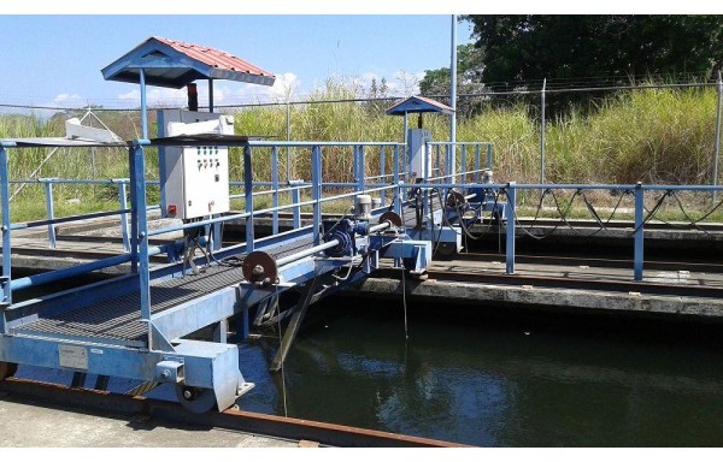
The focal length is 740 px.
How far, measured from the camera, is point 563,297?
8.42m

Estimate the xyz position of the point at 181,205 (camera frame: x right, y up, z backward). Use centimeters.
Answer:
(-143, 21, -588)

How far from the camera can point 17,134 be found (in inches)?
757

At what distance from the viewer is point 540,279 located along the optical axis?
8.85 metres

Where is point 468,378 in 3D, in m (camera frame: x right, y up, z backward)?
(1.13, -1.56, -7.84)

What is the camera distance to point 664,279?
31.0 ft

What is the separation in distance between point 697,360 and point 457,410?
309 cm

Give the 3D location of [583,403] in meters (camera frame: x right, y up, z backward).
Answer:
(2.12, -1.65, -7.06)

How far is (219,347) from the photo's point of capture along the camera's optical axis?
4945 mm

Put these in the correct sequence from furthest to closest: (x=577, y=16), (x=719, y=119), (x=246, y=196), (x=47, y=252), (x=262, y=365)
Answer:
(x=577, y=16)
(x=719, y=119)
(x=47, y=252)
(x=262, y=365)
(x=246, y=196)

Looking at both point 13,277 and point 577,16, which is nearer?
point 13,277

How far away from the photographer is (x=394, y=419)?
6766mm

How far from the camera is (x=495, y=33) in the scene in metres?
29.5

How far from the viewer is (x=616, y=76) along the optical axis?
83.3ft

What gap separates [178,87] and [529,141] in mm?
11905

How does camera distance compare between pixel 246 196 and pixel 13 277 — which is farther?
pixel 13 277

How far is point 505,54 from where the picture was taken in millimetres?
27609

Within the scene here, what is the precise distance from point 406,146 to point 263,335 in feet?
13.6

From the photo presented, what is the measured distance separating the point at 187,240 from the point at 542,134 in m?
10.2

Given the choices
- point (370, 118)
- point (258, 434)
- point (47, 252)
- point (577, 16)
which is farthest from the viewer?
point (577, 16)

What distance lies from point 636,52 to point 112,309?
23.2 meters

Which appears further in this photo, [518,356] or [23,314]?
[518,356]

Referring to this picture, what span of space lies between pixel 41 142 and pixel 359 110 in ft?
45.6
